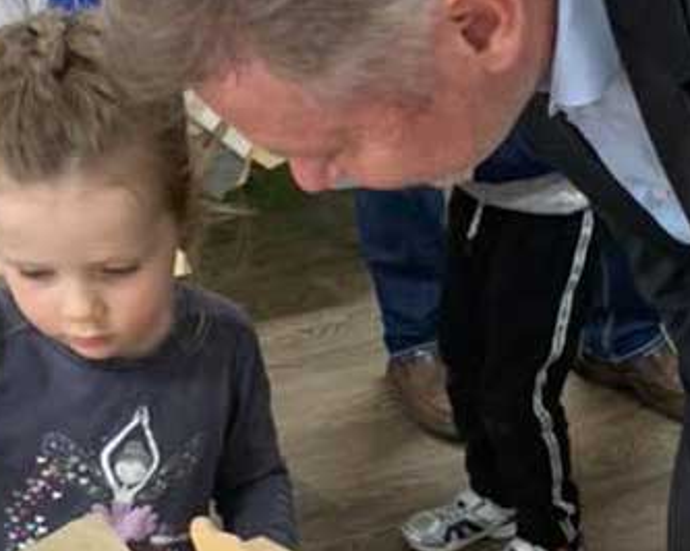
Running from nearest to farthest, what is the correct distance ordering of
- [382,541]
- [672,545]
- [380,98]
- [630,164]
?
[380,98] → [630,164] → [672,545] → [382,541]

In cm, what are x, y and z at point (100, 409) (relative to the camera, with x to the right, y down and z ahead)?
(-20, 11, 125)

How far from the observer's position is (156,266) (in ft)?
4.05

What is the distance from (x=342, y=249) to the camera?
3.41 metres

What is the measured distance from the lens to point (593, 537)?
2.43 m

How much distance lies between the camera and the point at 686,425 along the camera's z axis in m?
1.44

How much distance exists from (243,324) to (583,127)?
1.23 feet

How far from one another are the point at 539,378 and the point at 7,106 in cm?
109

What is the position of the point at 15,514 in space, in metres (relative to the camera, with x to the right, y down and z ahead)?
(-0.27, 0.20, 1.25)

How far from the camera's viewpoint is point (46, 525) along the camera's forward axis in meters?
1.25

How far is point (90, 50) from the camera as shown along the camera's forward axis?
1236 millimetres

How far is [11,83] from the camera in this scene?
121 centimetres

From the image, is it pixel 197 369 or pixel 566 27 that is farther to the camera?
pixel 197 369

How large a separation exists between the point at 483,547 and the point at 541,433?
0.32 metres

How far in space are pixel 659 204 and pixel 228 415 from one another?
415 millimetres

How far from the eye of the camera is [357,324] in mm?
3069

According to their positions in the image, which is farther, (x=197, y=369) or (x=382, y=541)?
(x=382, y=541)

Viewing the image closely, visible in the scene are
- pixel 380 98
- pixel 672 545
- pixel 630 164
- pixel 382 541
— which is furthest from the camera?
pixel 382 541

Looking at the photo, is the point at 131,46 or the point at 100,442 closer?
the point at 131,46

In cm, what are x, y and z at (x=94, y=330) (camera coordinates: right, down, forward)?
(-20, 4, 119)

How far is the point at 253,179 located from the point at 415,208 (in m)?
1.01

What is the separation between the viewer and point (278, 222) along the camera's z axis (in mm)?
3533

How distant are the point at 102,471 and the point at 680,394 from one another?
1.70 m
